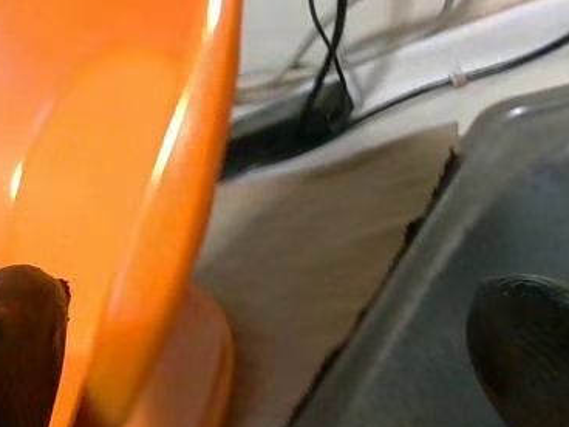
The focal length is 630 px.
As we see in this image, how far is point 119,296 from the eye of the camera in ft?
0.30

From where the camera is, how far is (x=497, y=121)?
0.39 meters

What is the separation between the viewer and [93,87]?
189 millimetres

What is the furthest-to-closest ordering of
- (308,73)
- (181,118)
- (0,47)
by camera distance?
(308,73) → (0,47) → (181,118)

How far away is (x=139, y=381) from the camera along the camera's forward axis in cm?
8.9

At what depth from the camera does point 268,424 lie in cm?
27.0

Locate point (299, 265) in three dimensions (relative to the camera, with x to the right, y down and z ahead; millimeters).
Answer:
(9, 32, 377)

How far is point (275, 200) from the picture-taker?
0.48 meters

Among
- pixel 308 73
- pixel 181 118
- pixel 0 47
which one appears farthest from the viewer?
pixel 308 73

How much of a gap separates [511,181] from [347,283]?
0.345ft

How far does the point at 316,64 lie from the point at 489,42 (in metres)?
0.14

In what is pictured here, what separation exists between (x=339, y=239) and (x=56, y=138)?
0.21 meters

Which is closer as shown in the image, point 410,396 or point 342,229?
point 410,396

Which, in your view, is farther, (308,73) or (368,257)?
(308,73)

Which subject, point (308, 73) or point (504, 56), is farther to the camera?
point (308, 73)

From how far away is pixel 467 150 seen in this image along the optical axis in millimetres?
383

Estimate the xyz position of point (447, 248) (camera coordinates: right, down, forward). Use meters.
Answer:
(0.083, 0.018, 0.325)

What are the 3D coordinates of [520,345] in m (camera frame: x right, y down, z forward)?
(0.033, 0.018, 0.088)

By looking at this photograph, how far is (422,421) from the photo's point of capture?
285 mm

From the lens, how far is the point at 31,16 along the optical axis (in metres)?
0.19

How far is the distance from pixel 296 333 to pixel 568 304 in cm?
23.9

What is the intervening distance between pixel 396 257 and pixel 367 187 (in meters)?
0.09

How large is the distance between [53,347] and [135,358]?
0.01 m
